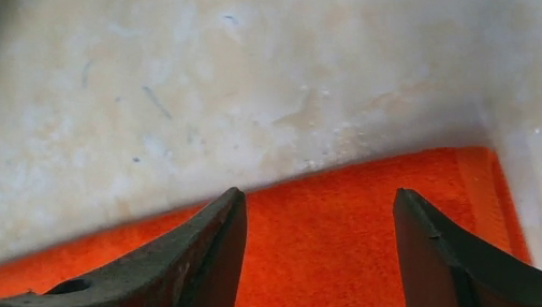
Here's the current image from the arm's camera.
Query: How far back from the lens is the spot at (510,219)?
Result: 17.0 cm
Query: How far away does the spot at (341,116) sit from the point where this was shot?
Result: 20.2 cm
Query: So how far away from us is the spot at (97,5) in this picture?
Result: 26.5 cm
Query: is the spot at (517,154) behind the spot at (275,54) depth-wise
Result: no
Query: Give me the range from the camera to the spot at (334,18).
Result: 19.3 cm
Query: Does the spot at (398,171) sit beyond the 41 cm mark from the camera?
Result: no
